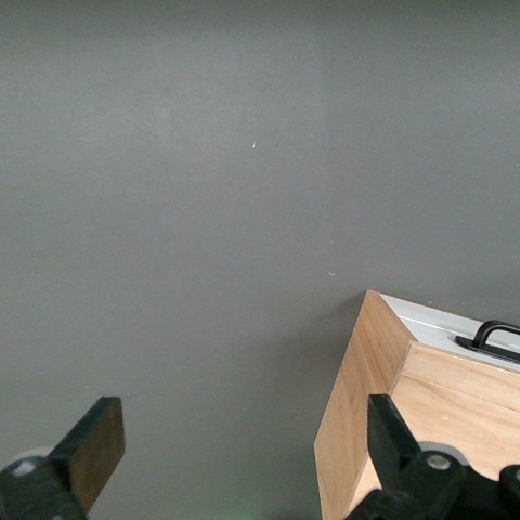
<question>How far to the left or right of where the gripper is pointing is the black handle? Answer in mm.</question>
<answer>224 millimetres right</answer>
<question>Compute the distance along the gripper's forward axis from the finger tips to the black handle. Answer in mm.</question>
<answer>Approximately 269 millimetres</answer>
